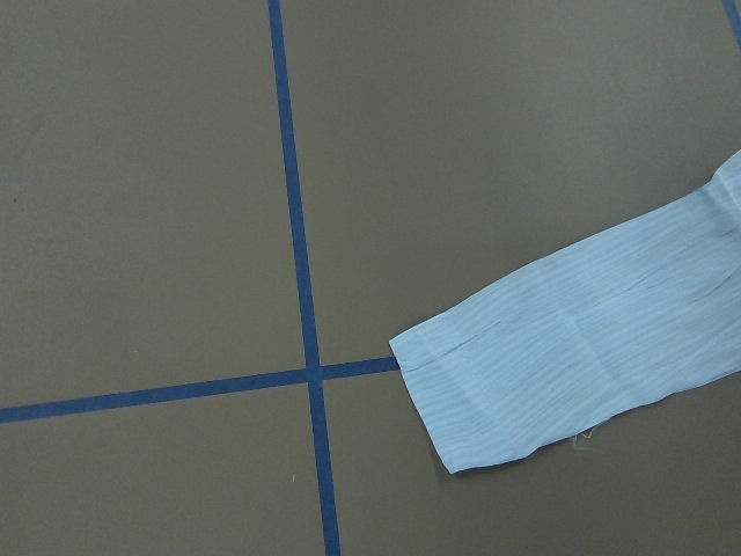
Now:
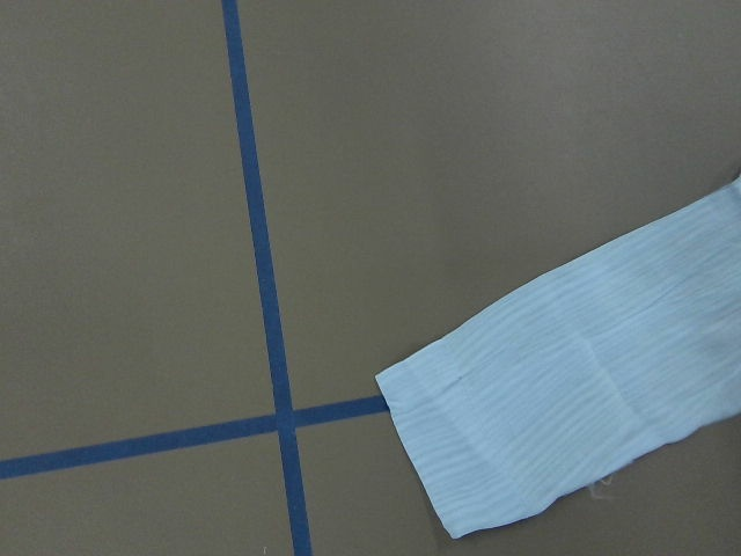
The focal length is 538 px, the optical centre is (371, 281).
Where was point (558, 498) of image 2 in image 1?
[543, 445]
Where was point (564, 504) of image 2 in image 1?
[548, 451]
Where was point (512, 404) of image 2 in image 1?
[504, 367]
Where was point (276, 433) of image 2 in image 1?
[306, 384]
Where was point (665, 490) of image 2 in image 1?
[640, 446]
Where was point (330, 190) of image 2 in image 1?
[355, 190]
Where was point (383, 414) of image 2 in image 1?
[395, 371]
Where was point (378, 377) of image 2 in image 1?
[391, 341]
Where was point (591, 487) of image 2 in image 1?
[573, 438]
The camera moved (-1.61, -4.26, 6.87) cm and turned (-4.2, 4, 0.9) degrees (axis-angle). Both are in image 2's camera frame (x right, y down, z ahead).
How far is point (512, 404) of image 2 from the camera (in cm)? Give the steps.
In image 1: (504, 367)
Lens distortion: small
With the camera's turn undone = (504, 367) rotated by (4.2, -4, -0.9) degrees = (465, 324)
Parallax in y = 324 − 404 = -80 px
Pixels from centre = 324 − 281 = 43 px
Depth = (focal length × move down − pixels from centre × move ahead) / parallax = (538 × (-4.26) − 43 × 6.87) / (-80) = (-2291.88 − 295.41) / (-80) = -2587.29 / (-80) = 32.3 cm
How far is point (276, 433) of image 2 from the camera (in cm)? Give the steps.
In image 1: (306, 384)
Lens distortion: small
With the camera's turn undone = (306, 384) rotated by (4.2, -4, -0.9) degrees = (270, 346)
Parallax in y = 346 − 433 = -87 px
Pixels from centre = 346 − 281 = 65 px
Depth = (focal length × move down − pixels from centre × move ahead) / parallax = (538 × (-4.26) − 65 × 6.87) / (-87) = (-2291.88 − 446.55) / (-87) = -2738.43 / (-87) = 31.5 cm
